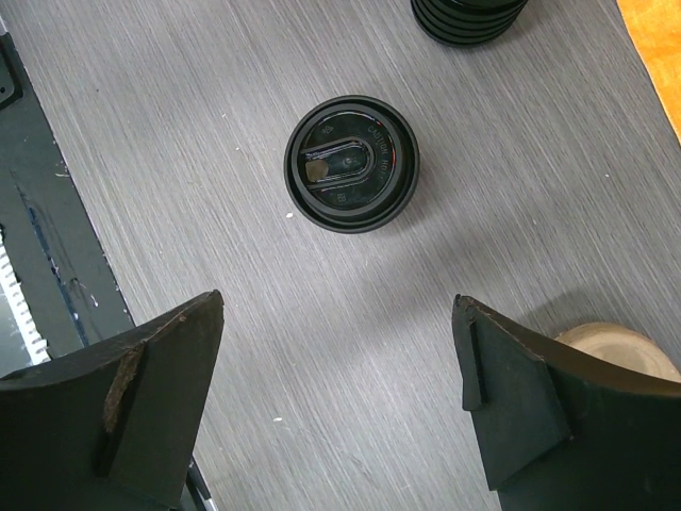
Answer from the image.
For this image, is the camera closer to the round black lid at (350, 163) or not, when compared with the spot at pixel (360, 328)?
yes
